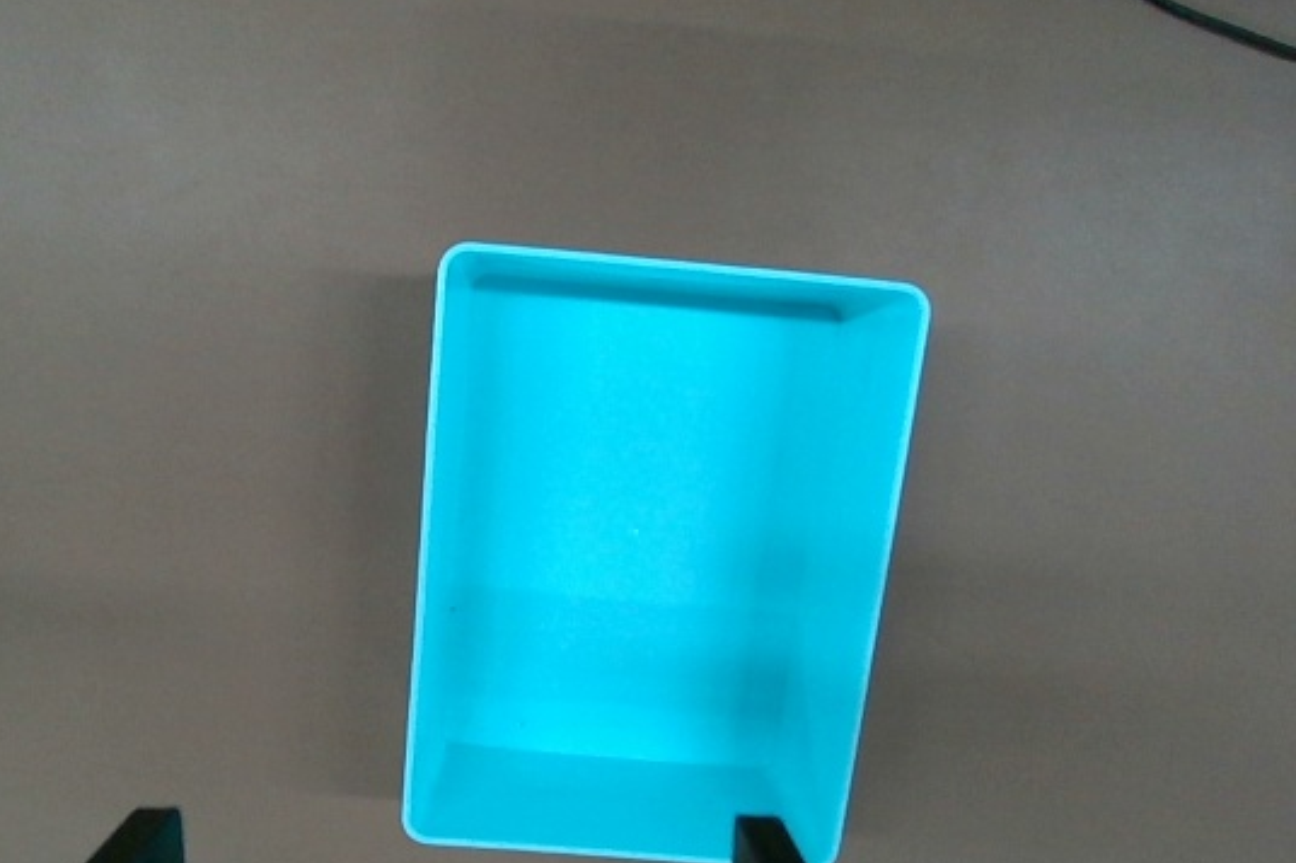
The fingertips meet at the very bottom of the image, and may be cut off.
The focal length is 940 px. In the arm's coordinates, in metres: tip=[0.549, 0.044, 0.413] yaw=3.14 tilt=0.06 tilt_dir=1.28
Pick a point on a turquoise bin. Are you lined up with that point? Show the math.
Turquoise bin: at (670, 441)
Going straight down, the gripper lands at: (514, 477)
Error right in the picture ~ 0.096 m
Error up in the picture ~ 0.020 m
Picture right, in the arm's axes = (cos(yaw), sin(yaw)) = (cos(3.14), sin(3.14)) = (-1.000, 0.002)
Picture up, in the arm's axes = (-sin(yaw), cos(yaw)) = (-0.002, -1.000)
Move = error right * picture right + error up * picture up = 0.096 * (-1.000, 0.002) + 0.020 * (-0.002, -1.000) = (-0.096, -0.020) m
Target = tip + move = (0.549, 0.044) + (-0.096, -0.020) = (0.453, 0.024) m
Length of the move = sqrt((-0.096)**2 + (-0.020)**2) = 0.098 m
Lined up (within 0.02 m)? 0.098 >= 0.02, so no
